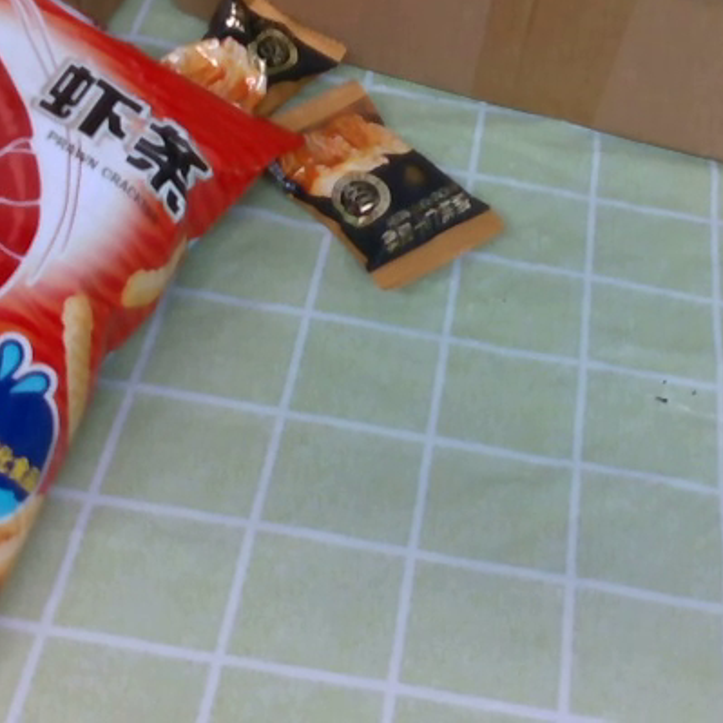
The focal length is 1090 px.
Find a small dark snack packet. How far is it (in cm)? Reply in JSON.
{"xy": [403, 216], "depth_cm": 38.8}
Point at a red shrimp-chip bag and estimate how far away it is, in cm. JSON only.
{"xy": [49, 169], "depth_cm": 30.9}
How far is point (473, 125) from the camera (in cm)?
44.6
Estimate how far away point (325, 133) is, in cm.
41.0
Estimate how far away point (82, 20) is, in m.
0.345
